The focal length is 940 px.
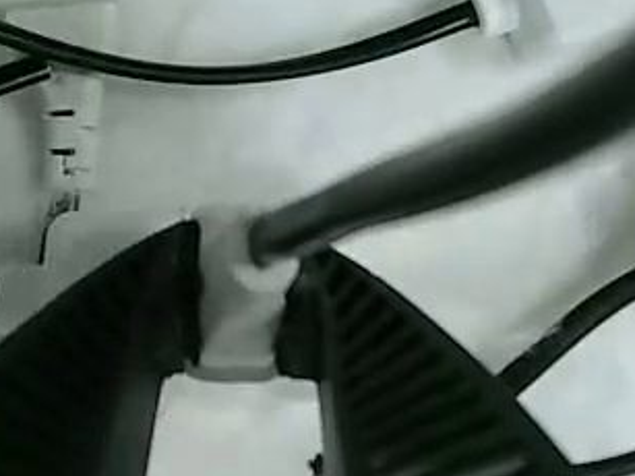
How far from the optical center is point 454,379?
0.345ft

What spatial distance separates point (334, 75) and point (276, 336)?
7.2 cm

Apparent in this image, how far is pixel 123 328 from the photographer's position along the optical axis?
0.365ft

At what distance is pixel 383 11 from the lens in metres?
0.188

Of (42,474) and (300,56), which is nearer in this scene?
(42,474)

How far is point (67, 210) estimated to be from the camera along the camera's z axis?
0.171 m

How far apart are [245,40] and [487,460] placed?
112 mm

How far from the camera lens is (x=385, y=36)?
0.181 m

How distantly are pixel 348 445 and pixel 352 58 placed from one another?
0.100 metres

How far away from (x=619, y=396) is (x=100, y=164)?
0.349 ft

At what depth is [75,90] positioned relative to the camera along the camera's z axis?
0.171 m

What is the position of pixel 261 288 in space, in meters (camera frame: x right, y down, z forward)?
(-0.007, 0.007, 0.124)

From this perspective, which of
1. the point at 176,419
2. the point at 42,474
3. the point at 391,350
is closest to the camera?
the point at 42,474

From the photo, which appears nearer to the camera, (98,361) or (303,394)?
(98,361)

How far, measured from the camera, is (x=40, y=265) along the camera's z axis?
16.8 cm

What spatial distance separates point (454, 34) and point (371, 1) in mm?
18

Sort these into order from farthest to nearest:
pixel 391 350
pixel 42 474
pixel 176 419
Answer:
pixel 176 419, pixel 391 350, pixel 42 474

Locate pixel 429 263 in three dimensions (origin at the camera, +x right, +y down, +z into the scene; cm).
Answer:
(2.1, 0.5, 18.2)

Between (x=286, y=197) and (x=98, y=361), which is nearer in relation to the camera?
(x=98, y=361)

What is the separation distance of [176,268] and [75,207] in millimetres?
56

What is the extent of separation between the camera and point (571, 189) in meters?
0.189

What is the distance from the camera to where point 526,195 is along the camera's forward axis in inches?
7.37

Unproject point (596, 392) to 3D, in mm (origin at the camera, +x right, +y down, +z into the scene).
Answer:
(52, 28, 184)
